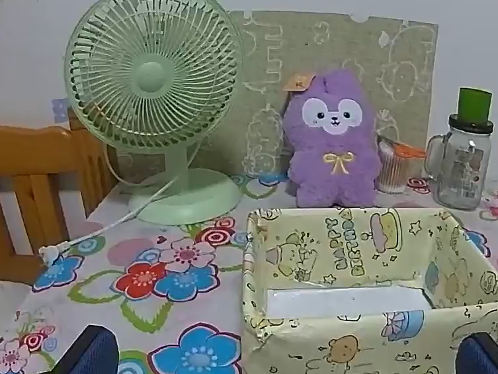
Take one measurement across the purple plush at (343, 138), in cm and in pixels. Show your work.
Physical size ≈ 12.8 cm
Edge pixels: (291, 144), (375, 135)
Size in pixels = √((375 − 291)² + (144 − 135)²) = 84 px
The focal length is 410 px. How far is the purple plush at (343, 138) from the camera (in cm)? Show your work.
Distance from the camera = focal length × physical size / size in pixels = 410 × 12.8 / 84 = 62.5 cm
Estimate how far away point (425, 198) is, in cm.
64.0
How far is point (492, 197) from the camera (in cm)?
65.0
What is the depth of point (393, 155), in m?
0.625
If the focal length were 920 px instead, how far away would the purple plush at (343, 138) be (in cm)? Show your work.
Distance from the camera = focal length × physical size / size in pixels = 920 × 12.8 / 84 = 140.2 cm
